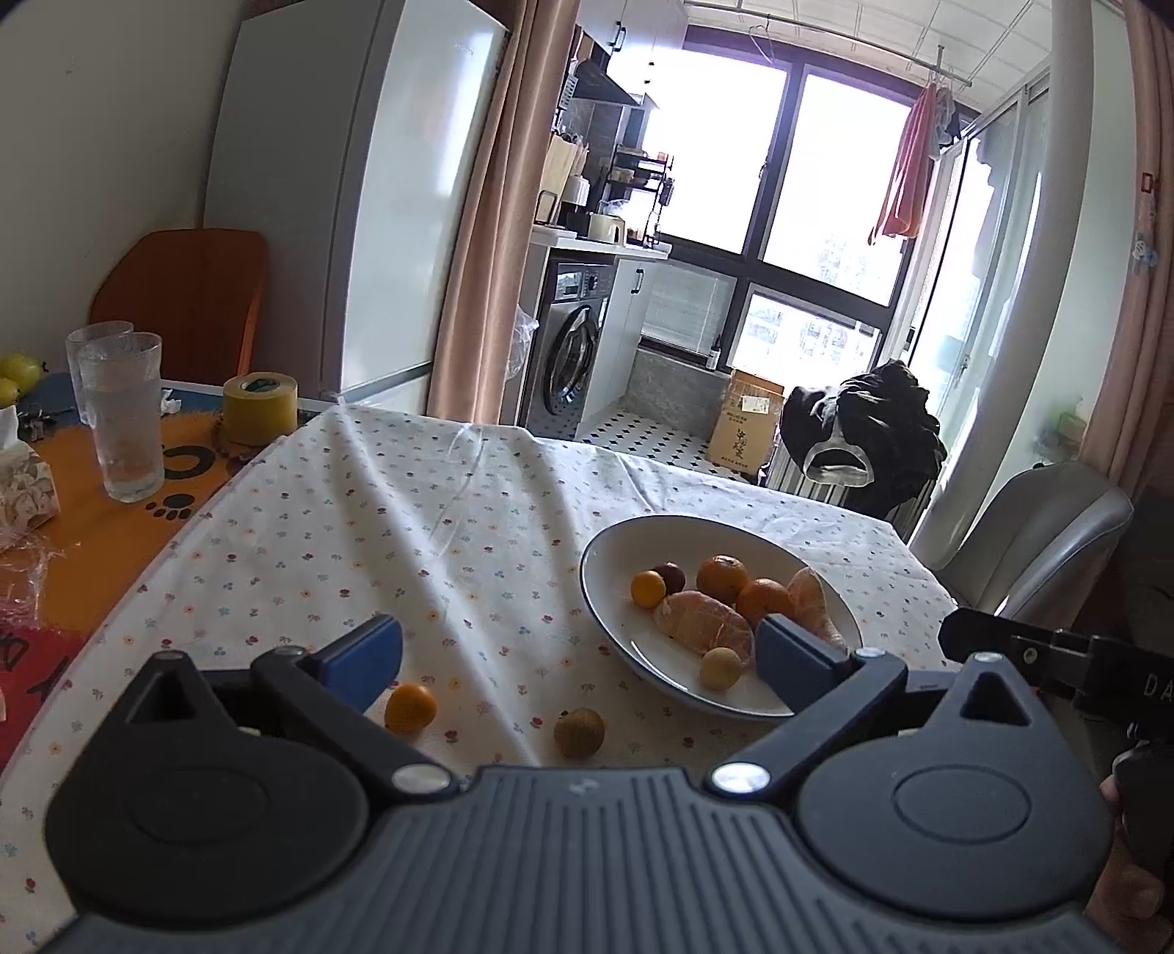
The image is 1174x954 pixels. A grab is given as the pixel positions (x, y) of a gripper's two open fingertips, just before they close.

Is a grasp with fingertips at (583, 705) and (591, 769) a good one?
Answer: Yes

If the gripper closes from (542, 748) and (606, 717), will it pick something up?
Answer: Yes

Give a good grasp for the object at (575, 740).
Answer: [[538, 734], [615, 737]]

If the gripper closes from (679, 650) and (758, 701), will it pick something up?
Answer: Yes

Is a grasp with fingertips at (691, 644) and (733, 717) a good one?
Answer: No

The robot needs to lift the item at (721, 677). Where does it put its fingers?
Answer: [[688, 653], [746, 703]]

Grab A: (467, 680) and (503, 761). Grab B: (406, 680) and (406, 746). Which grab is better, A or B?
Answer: B

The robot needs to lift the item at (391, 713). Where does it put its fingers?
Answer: [[384, 686], [442, 739]]

